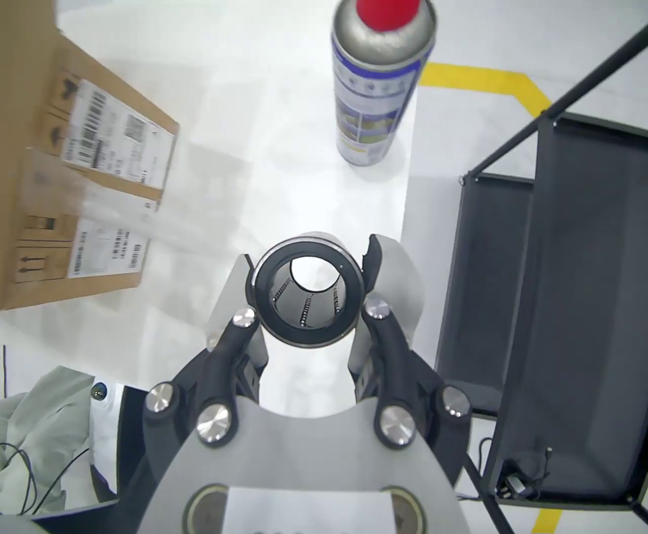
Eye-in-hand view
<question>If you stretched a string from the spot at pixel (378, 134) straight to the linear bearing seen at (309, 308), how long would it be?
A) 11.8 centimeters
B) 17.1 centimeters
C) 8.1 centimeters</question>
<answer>B) 17.1 centimeters</answer>
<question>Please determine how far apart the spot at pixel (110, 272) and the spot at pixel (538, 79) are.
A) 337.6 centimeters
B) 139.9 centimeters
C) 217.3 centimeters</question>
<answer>B) 139.9 centimeters</answer>
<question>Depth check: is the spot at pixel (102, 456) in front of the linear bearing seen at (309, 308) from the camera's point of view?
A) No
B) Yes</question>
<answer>A) No</answer>
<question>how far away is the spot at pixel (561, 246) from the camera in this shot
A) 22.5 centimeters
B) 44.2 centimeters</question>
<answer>B) 44.2 centimeters</answer>
